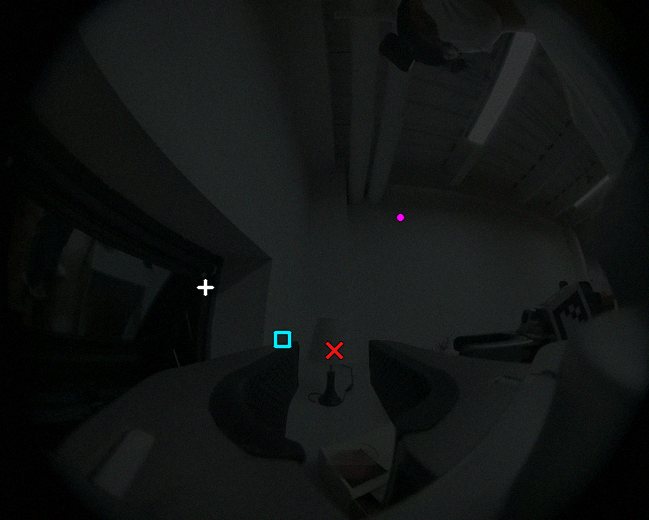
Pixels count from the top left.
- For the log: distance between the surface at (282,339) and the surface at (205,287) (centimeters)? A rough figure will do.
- 46 centimetres.
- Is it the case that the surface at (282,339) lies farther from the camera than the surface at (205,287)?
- Yes.
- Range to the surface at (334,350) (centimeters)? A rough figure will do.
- 50 centimetres.
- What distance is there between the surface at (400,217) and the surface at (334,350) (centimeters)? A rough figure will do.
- 152 centimetres.
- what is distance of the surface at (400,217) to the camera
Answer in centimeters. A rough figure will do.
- 154 centimetres.
